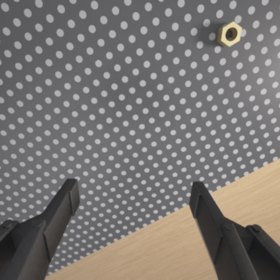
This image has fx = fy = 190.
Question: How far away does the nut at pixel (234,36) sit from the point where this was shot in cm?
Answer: Close to 19.4 cm.

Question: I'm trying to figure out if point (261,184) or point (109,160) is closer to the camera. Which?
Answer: Point (109,160), I think.

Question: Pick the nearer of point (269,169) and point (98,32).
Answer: It looks like point (98,32) is nearer.

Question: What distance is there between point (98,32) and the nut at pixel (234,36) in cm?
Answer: 14.0 cm or so.

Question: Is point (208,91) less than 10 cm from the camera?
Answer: no

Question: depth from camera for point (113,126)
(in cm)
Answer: It's about 23.4 cm away.

